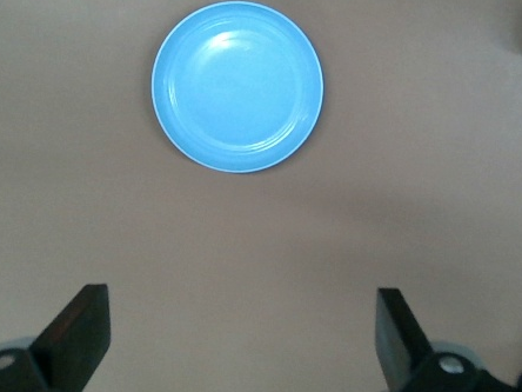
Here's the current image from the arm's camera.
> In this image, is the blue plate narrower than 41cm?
Yes
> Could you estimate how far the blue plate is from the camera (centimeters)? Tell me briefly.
From where the picture was taken, the blue plate is about 54.4cm away.
